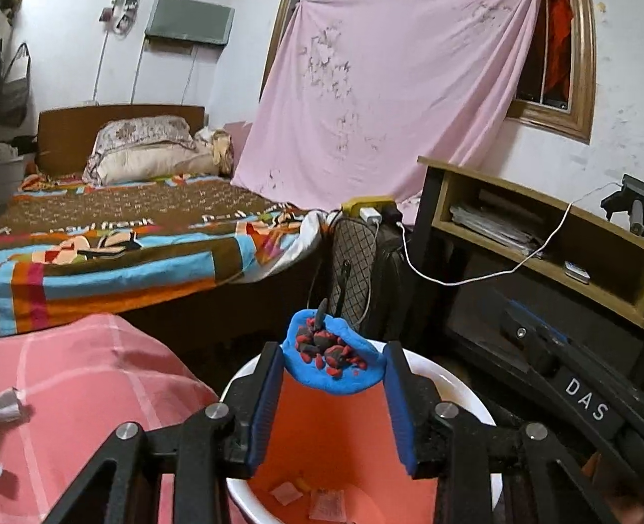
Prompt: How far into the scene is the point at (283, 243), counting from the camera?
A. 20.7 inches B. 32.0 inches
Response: B

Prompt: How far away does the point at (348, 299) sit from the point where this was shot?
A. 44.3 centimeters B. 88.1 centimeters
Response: B

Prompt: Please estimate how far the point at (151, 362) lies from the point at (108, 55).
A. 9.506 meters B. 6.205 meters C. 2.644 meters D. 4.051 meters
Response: C

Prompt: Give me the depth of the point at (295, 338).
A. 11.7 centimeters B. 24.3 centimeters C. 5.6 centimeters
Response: A

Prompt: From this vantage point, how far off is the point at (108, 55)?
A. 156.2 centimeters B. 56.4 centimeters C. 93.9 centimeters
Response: A

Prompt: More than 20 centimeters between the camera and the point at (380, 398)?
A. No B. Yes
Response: B

